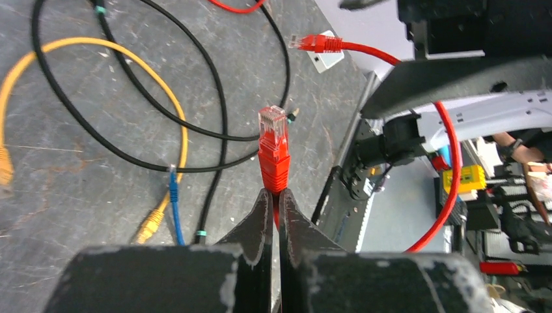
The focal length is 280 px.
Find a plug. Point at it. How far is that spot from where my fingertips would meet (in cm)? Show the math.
Where the fingertips would meet: at (276, 192), depth ≈ 14.9 cm
Plug: at (6, 167), depth ≈ 23.3 cm
Ahead = object depth - fingertip depth = 23.3 - 14.9 = 8.4 cm
Right of the fingertips ≈ -22.6 cm
Down from the fingertips ≈ -1.0 cm
Straight-line distance = √(ahead² + right² + down²) = √(8.4² + (-22.6)² + (-1.0)²) = 24.1 cm
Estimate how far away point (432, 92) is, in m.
0.16
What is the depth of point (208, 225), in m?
0.35
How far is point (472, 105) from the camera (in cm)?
46.8
